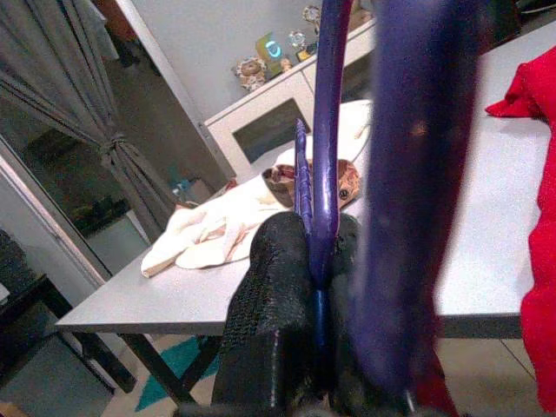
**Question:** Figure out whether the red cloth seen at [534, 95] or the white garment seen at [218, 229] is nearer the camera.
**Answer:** The red cloth

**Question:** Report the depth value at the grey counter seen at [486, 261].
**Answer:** 21 centimeters

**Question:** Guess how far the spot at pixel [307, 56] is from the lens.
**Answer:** 136 centimeters

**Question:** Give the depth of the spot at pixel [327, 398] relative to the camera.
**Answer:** 6 centimeters

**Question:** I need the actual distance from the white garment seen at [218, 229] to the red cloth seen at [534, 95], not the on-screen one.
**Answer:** 38 centimeters

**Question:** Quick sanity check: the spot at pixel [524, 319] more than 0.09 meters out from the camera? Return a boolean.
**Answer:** True

